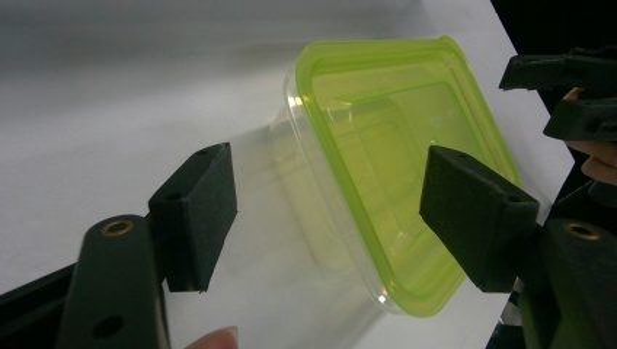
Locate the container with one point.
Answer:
[393,159]

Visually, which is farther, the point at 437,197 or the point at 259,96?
the point at 259,96

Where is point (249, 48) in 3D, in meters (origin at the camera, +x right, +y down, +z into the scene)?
(-0.032, -0.067, 0.168)

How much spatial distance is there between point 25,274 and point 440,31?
368mm

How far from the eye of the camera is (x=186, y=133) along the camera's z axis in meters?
0.134

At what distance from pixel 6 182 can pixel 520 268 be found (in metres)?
0.145

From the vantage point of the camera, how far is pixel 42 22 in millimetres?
113

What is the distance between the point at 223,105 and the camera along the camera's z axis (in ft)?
0.486

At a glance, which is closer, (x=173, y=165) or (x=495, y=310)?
(x=173, y=165)

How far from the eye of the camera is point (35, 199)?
98 mm

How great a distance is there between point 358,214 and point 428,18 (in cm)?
28.7

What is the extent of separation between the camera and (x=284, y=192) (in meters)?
0.154

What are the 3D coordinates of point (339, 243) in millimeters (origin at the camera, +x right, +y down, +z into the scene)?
(16, 36, 165)

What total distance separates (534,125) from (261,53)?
1.360ft

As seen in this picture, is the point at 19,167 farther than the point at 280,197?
No

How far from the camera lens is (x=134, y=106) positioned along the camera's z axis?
0.124 m

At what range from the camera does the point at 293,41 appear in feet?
0.623

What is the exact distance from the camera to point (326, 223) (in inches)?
6.43
